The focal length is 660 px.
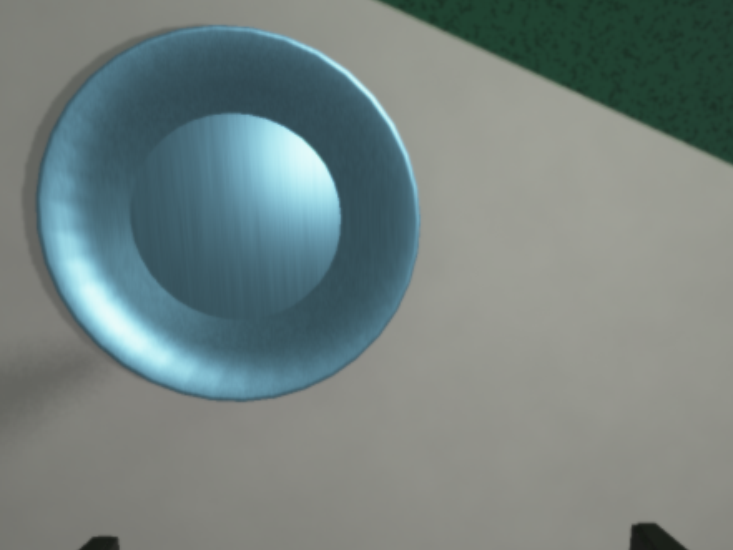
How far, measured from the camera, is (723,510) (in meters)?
0.459

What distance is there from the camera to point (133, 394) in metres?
0.432

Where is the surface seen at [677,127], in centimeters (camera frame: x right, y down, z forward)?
(52.8, -25.1, 110.0)

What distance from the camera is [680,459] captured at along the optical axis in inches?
17.66

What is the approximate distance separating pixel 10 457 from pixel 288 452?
7.12 inches

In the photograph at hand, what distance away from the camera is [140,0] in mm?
375

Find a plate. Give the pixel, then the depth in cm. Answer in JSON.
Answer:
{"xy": [228, 213], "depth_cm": 40.0}

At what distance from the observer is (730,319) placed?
0.425m

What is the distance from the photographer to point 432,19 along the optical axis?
3.461ft

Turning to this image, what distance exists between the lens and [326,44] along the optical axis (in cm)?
38.1

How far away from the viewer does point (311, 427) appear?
0.440 meters

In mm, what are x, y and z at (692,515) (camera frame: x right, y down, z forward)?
(228, 168, 459)
